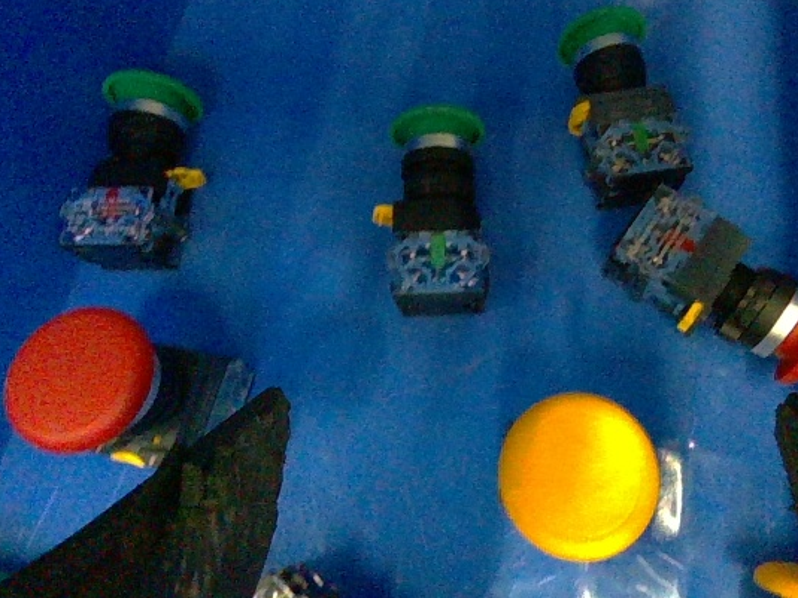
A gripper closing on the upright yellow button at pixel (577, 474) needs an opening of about 4.1 centimetres.
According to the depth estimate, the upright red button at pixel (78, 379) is 15.7 centimetres from the camera.
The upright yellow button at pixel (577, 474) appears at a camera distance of 14.3 centimetres.
